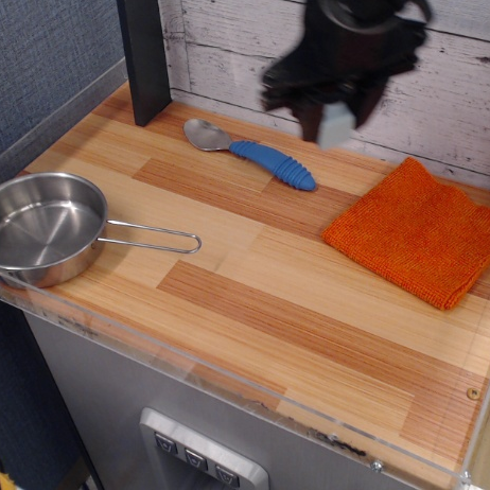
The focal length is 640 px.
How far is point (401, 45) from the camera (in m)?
0.376
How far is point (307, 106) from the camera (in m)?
0.380
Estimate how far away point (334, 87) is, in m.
0.390
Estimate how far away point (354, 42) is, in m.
0.344
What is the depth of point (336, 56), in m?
0.351
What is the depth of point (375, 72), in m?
0.388
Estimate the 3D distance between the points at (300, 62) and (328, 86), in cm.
2.7
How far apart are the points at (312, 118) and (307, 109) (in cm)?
1.2
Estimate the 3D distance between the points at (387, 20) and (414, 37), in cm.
6.0
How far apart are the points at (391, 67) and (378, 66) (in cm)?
0.9
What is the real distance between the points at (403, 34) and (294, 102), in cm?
7.5
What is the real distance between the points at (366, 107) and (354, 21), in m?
0.091
